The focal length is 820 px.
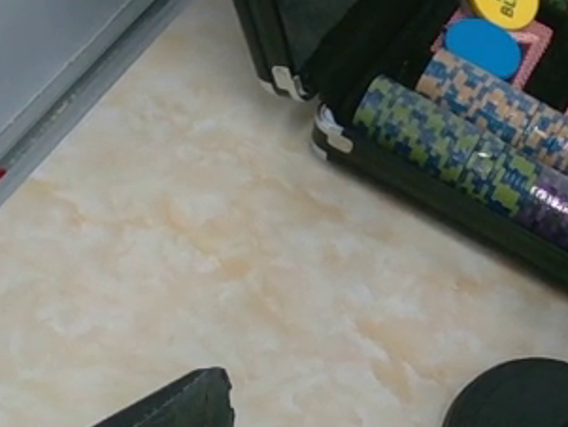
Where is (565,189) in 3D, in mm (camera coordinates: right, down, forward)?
(152, -14, 425)

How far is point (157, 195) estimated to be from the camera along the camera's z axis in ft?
1.482

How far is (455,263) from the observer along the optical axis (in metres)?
0.447

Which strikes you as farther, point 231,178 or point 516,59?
point 516,59

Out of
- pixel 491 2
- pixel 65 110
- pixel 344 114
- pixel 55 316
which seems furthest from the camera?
pixel 491 2

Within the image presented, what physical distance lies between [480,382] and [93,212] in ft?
0.701

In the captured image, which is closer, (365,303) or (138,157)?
(365,303)

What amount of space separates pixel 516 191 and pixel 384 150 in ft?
0.244

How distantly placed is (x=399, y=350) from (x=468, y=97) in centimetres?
15.2

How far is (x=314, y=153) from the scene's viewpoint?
48.1 cm

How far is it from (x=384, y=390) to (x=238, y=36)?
0.244m

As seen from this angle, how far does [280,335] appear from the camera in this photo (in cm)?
41.2

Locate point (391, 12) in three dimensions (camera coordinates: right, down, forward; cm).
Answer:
(6.6, -12.0, 49.8)

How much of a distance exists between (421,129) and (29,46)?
22.1cm

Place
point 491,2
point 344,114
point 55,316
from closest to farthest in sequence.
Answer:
1. point 55,316
2. point 344,114
3. point 491,2

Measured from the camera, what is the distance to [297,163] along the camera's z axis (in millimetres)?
475

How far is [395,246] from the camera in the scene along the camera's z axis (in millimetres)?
449

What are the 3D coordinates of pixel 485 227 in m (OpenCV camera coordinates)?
(0.109, 0.007, 0.432)

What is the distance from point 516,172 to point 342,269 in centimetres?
10.7

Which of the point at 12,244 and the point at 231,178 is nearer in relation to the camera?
the point at 12,244

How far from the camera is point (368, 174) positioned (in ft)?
1.511

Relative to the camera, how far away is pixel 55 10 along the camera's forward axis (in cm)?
50.2

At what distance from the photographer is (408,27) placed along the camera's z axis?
495 mm
